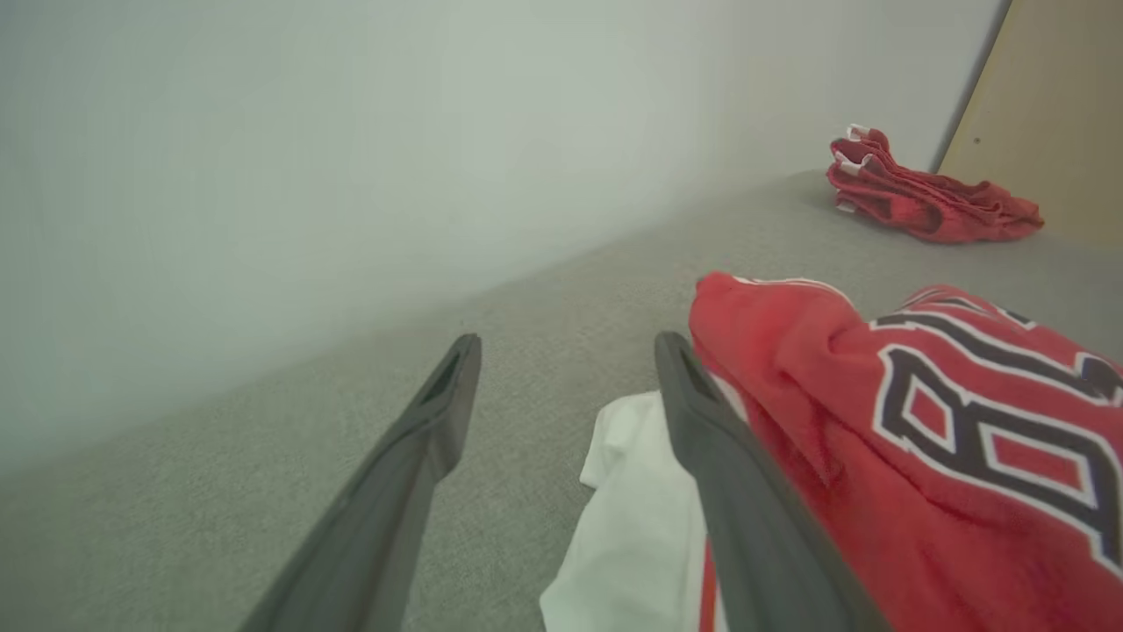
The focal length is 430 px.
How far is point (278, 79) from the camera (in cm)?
30.1
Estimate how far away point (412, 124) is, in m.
0.366
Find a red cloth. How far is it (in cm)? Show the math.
Pixel: (922, 203)
Edge pixels: (835, 158), (1010, 239)
Span in pixels = √((1010 - 835)² + (239 - 158)²) = 193 px
Physical span ≈ 15.8 cm
Distance from the camera = focal length · physical span / span in pixels = 430 · 15.8 / 193 = 35.2 cm
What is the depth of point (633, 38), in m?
0.440
